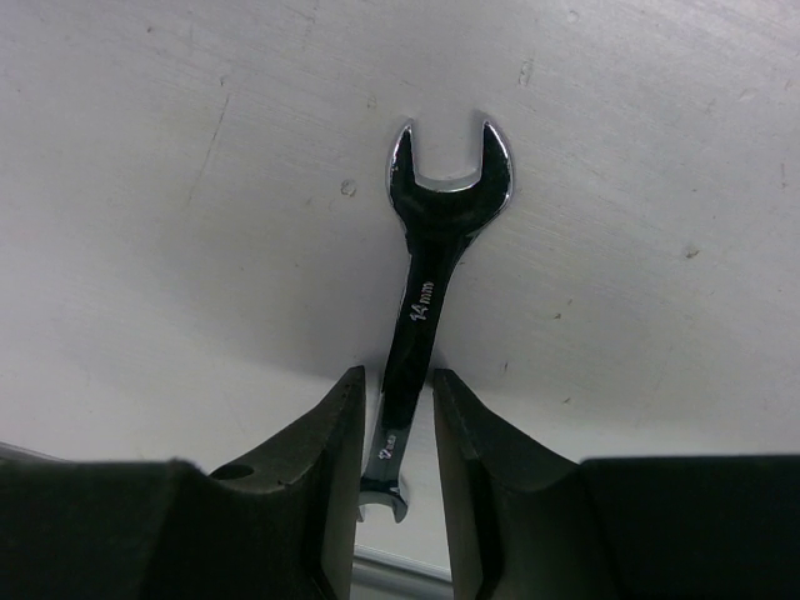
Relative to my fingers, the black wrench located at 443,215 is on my right.
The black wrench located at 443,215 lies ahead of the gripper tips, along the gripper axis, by 0.8 cm.
